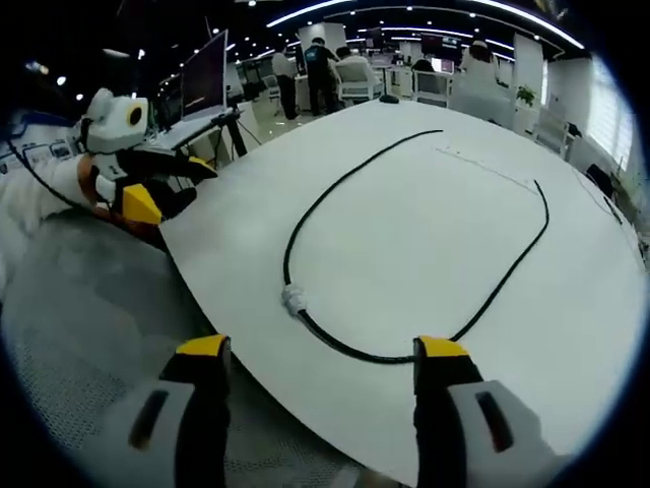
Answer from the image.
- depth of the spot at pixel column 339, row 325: 0.20 m
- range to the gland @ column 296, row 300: 0.22 m
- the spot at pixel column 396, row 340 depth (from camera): 0.18 m
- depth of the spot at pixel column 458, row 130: 0.52 m
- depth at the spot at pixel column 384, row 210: 0.31 m
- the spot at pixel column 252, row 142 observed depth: 1.84 m
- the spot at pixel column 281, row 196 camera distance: 0.37 m
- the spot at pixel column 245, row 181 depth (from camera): 0.44 m
